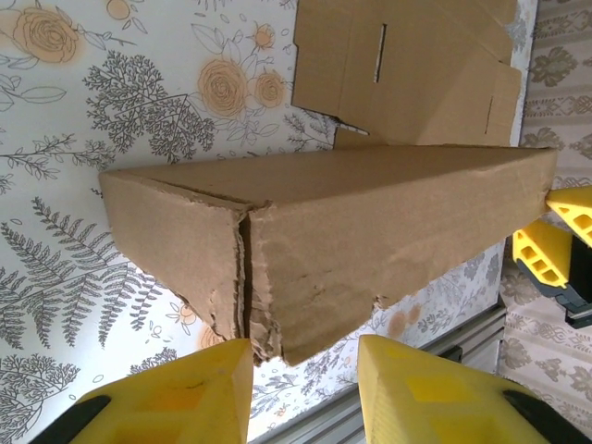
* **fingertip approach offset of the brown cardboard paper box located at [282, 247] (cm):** 2.3
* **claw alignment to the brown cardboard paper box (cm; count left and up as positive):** (+0.7, +1.9)
